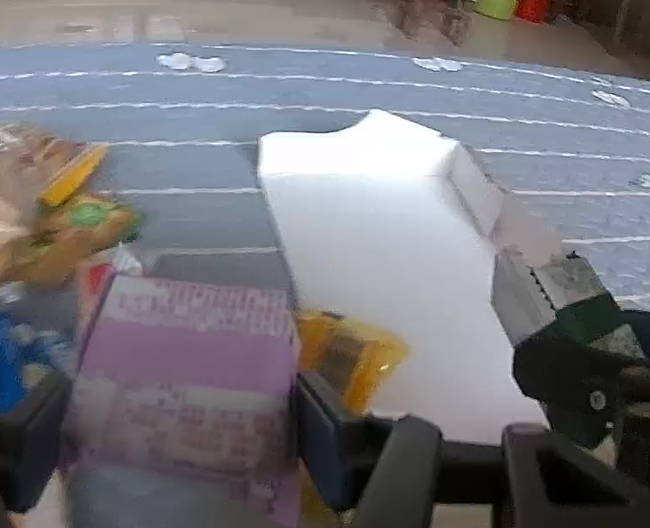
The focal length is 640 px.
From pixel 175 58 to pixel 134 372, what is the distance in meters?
0.52

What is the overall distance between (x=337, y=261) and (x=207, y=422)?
269 millimetres

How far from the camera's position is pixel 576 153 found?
611mm

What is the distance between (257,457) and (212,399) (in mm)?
15

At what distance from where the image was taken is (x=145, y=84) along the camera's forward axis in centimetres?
53.6

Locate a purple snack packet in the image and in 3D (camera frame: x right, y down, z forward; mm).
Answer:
(188, 383), at (-28, 25, 129)

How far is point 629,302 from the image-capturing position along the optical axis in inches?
17.04

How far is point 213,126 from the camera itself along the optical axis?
19.53 inches

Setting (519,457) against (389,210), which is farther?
(389,210)

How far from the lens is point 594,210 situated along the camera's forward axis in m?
0.53

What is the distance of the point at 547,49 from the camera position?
8.578 ft

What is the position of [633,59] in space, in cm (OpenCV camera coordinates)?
(159.6, -97.7, 283.6)

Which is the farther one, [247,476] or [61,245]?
[61,245]

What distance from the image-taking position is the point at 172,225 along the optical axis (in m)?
0.39

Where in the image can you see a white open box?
(393, 255)

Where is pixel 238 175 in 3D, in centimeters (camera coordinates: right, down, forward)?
(-6.0, -6.2, 44.9)

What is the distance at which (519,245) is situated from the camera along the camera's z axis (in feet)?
1.39

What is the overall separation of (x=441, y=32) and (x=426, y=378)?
234.1 centimetres

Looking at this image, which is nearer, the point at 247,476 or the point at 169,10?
the point at 247,476
